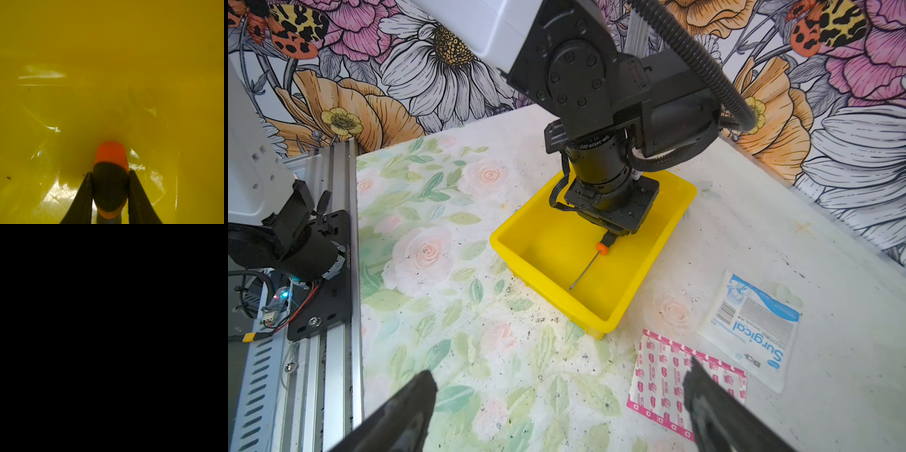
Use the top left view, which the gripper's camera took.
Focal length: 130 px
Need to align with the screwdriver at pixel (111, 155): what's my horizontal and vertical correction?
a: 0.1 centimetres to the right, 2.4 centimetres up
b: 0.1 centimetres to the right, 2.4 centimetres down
a
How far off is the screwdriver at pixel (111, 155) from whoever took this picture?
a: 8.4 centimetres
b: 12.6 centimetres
a
